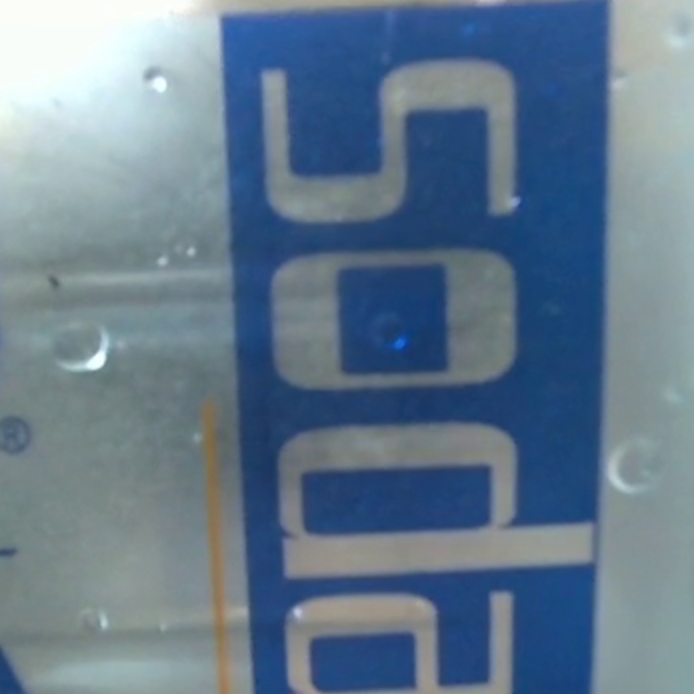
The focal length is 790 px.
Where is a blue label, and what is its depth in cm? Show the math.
Position in the image: (415, 151)
Edge pixels: (243, 452), (599, 449)
Size in pixels = √((599 - 243)² + (452 - 449)²) = 356 px
Physical size ≈ 1.9 cm
Depth = focal length · physical size / size in pixels = 790 · 1.9 / 356 = 4.2 cm
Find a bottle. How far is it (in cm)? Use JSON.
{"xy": [261, 307], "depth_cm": 3.9}
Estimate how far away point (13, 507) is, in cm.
4.3
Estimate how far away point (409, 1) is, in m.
0.038
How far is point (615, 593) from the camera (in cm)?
4.3
